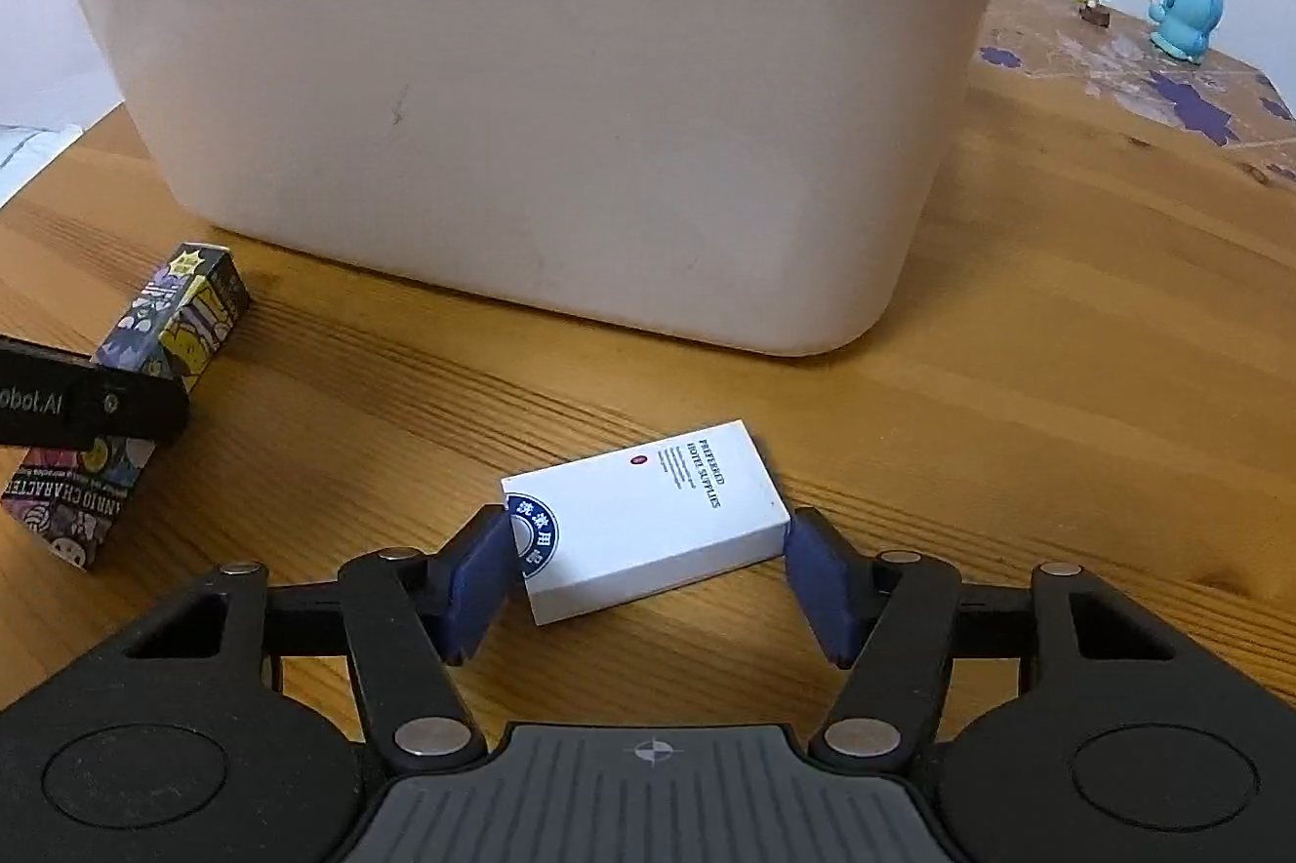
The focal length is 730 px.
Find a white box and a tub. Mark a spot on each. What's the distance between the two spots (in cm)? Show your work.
White box: at (643, 519), depth ≈ 14.4 cm
Tub: at (643, 70), depth ≈ 13.3 cm
Difference in the image plane ≈ 8.8 cm
Depth difference = 14.4 − 13.3 = 1.1 cm
Straight-line distance = √(difference in the image plane² + depth difference²) = √(8.8² + 1.1²) = 8.9 cm
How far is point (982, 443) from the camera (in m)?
0.187
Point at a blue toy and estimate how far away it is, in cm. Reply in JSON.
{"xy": [1191, 9], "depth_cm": 35.5}
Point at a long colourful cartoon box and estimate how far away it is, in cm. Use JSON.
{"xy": [68, 497], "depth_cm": 14.8}
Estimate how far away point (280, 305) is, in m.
0.225
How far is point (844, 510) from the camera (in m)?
0.175
